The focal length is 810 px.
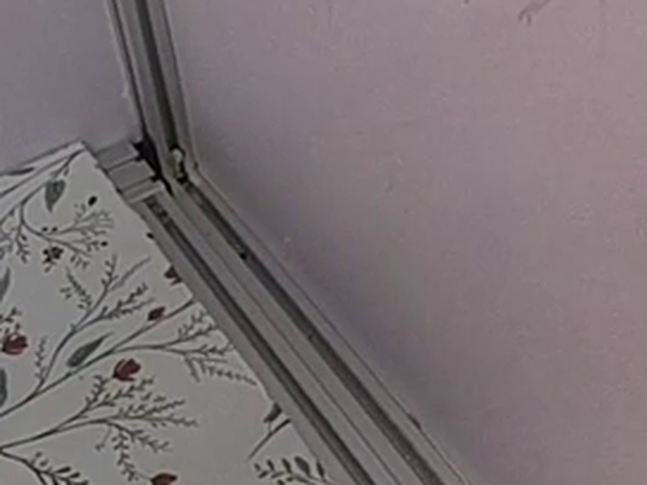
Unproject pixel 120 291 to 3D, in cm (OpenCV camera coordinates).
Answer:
(-12.1, 2.9, 47.3)

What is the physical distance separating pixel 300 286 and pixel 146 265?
9.5 cm

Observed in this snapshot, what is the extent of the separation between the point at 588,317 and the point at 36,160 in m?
0.442

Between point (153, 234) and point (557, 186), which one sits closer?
point (557, 186)

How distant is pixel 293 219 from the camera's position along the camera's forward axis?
0.468m

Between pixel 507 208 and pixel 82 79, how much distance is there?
1.268ft

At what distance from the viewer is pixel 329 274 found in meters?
0.444

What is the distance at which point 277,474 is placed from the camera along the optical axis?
0.381 m

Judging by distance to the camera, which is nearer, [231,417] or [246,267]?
[231,417]

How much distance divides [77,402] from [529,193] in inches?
10.61

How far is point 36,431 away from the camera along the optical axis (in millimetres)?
401

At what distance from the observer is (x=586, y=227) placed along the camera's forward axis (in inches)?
9.69

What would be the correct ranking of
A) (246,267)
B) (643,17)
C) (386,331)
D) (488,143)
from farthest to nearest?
(246,267) > (386,331) > (488,143) > (643,17)

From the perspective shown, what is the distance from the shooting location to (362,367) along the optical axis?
1.421 feet

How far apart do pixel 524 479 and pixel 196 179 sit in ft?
1.070

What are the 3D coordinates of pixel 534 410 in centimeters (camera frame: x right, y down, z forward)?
(8.4, 6.4, 30.9)

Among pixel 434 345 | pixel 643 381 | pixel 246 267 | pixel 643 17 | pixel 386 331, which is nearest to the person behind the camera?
pixel 643 17

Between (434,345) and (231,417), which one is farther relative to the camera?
(231,417)

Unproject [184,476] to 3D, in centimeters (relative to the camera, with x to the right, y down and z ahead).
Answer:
(-6.7, 11.4, 38.1)

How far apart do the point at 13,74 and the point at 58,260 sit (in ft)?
0.463

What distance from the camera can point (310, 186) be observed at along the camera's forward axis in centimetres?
42.9

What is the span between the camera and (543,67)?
0.234 metres

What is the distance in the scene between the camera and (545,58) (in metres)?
0.232
